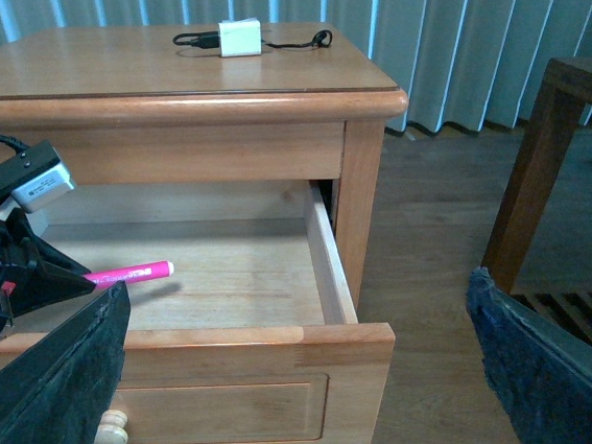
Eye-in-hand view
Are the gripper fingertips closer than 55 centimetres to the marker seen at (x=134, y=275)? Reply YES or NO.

YES

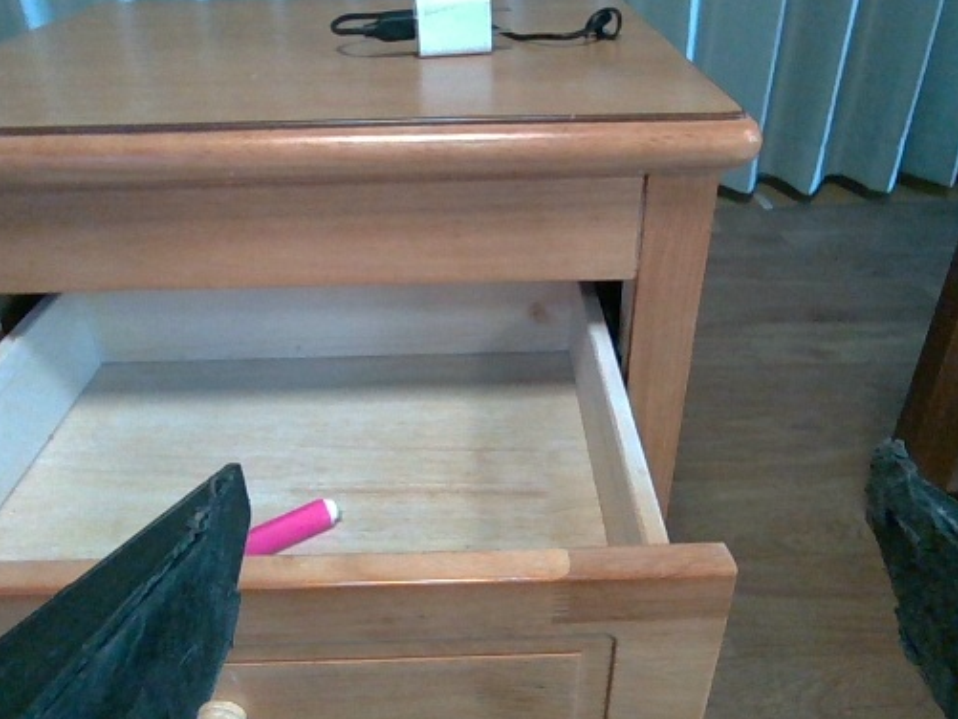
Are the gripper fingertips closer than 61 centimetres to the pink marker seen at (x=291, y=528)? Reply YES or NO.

YES

